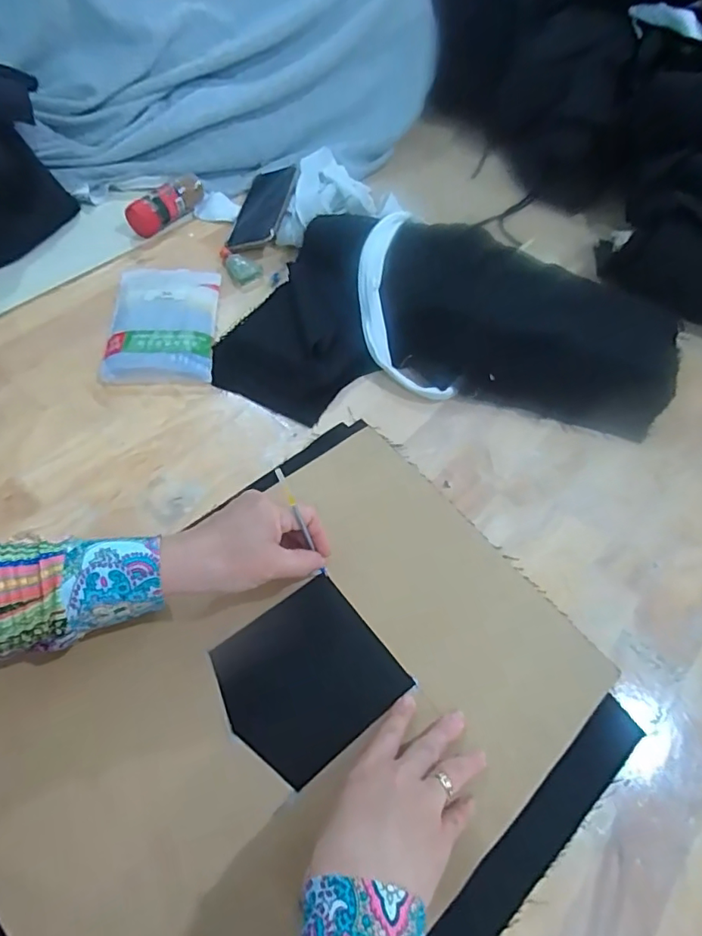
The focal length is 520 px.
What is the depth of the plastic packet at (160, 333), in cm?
59.1
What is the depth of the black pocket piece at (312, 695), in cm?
40.0
